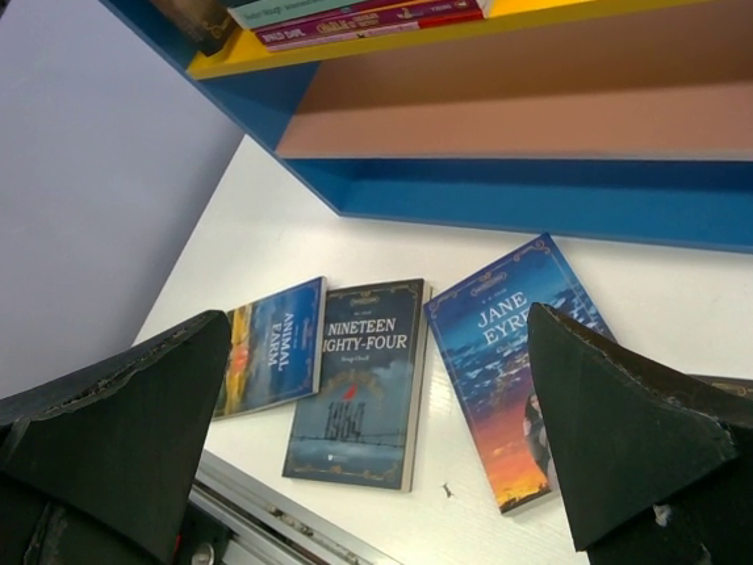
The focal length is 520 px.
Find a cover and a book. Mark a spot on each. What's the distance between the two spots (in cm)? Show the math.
Cover: pixel (273, 361), depth ≈ 60.0 cm
Book: pixel (355, 430), depth ≈ 50.7 cm
Gap in the image plane ≈ 11.2 cm
Depth gap = 60.0 − 50.7 = 9.3 cm
Total distance = √(gap in the image plane² + depth gap²) = √(11.2² + 9.3²) = 14.6 cm
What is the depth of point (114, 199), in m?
0.773
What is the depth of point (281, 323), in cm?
62.2
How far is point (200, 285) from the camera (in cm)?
76.7
